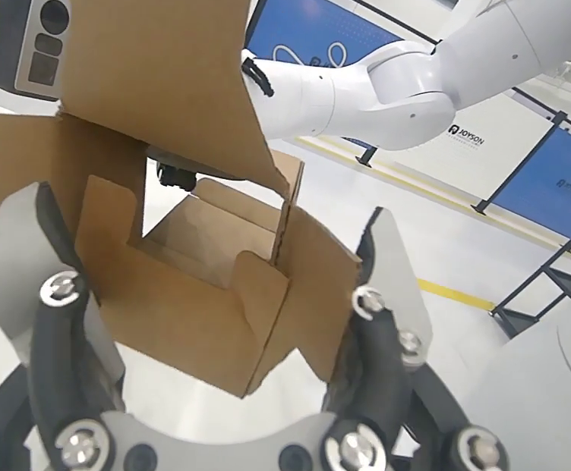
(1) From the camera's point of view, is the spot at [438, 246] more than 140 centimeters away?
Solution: Yep.
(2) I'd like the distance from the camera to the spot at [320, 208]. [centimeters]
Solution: It's roughly 237 centimeters from the lens.
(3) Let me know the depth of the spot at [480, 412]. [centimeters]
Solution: 44 centimeters or so.
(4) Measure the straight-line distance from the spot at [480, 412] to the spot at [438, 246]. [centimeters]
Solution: approx 249 centimeters
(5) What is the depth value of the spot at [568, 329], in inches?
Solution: Depth: 14 inches.
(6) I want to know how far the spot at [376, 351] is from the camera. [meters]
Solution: 0.08 meters or so.
